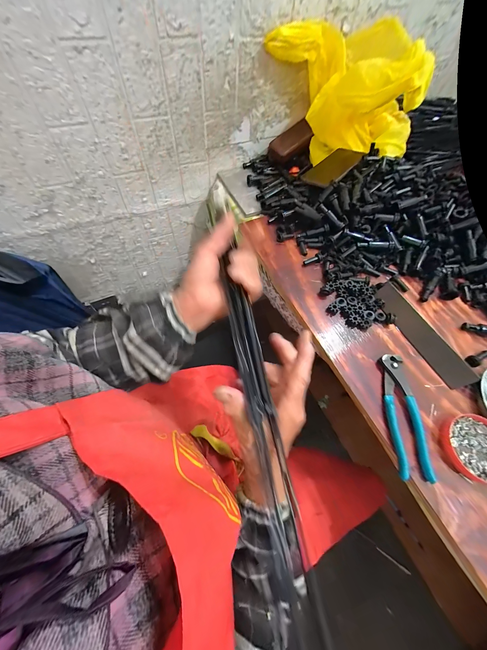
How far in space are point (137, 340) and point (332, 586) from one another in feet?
4.19

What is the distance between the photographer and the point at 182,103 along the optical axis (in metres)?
0.48

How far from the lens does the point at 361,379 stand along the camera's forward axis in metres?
0.36

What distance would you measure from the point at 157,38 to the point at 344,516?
0.93 m

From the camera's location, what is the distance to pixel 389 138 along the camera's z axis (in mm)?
531

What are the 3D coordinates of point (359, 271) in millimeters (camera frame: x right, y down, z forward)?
(224, -104, 438)

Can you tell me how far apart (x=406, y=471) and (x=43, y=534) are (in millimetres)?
361

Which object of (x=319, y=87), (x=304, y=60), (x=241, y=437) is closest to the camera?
(x=241, y=437)

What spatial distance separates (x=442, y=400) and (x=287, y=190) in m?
0.53

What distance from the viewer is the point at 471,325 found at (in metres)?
0.39

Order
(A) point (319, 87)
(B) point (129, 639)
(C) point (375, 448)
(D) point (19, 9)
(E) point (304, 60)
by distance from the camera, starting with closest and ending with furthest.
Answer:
(B) point (129, 639), (D) point (19, 9), (E) point (304, 60), (A) point (319, 87), (C) point (375, 448)

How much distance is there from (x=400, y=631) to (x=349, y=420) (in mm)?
696

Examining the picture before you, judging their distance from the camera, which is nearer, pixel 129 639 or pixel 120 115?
pixel 129 639

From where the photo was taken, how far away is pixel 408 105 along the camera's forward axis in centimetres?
40.7

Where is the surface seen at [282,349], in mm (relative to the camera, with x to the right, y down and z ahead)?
(47, 29, 271)

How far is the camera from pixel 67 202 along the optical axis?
21.16 inches

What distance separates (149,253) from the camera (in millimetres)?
753

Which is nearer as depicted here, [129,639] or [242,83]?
[129,639]

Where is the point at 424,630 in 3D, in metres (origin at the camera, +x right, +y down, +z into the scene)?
(0.620, 1.045, 0.776)

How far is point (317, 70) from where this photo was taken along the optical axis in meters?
0.50

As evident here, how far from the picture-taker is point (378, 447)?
0.97 metres

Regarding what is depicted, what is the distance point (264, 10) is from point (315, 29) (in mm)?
103

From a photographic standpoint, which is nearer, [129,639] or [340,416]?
[129,639]
